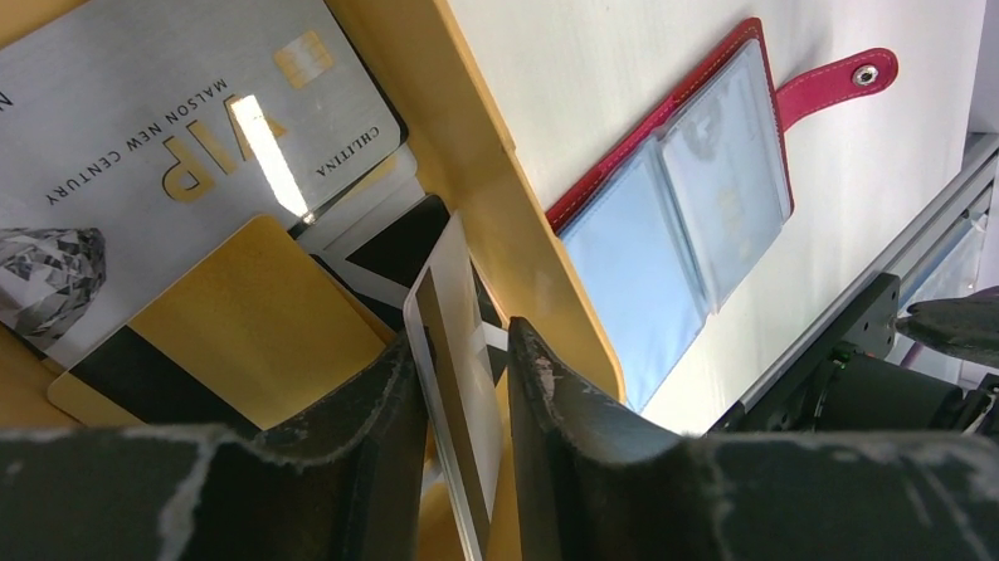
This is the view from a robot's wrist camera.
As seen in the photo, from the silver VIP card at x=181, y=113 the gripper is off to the right.
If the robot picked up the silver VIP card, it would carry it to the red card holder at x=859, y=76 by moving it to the right in the frame.
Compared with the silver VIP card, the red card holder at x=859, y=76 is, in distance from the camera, farther.
